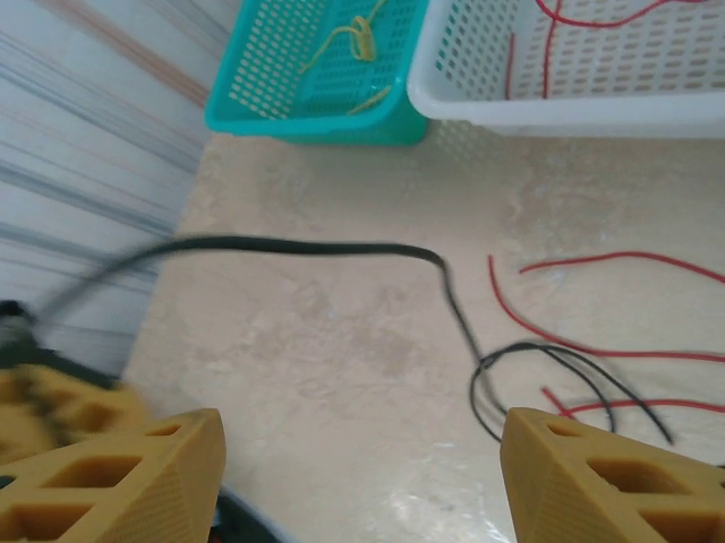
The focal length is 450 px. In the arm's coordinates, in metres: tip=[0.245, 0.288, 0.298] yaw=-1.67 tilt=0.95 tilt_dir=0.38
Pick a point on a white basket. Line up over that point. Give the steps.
White basket: at (646, 78)
Spot straight below the gripper: (580, 427)
Error right in the image ≈ 0.087 m
Error up in the image ≈ 0.257 m
Image right, in the arm's axes = (cos(yaw), sin(yaw)) = (cos(-1.67), sin(-1.67)) = (-0.099, -0.995)
Image up, in the arm's axes = (-sin(yaw), cos(yaw)) = (0.995, -0.099)
Move = error right × image right + error up × image up = 0.087 × (-0.099, -0.995) + 0.257 × (0.995, -0.099) = (0.247, -0.112) m
Target = tip + move = (0.245, 0.288) + (0.247, -0.112) = (0.492, 0.176) m
Distance to move = √(0.247² + (-0.112)²) = 0.271 m
Already lined up (within 0.02 m)? 0.271 ≥ 0.02, so no
